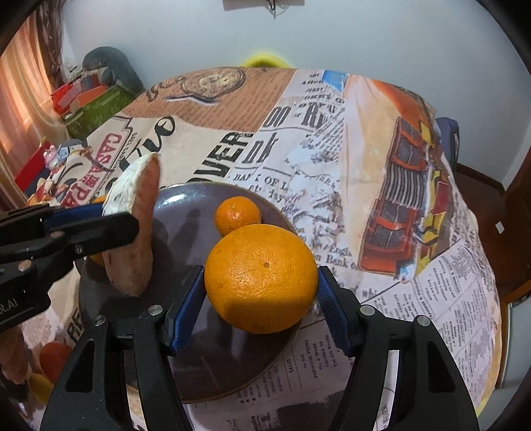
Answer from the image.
<question>I need the width of the large orange seen at <261, 270>.</question>
<answer>0.059 m.</answer>
<question>So how far away from us is the dark purple plate in this picture?</question>
<answer>0.109 m.</answer>
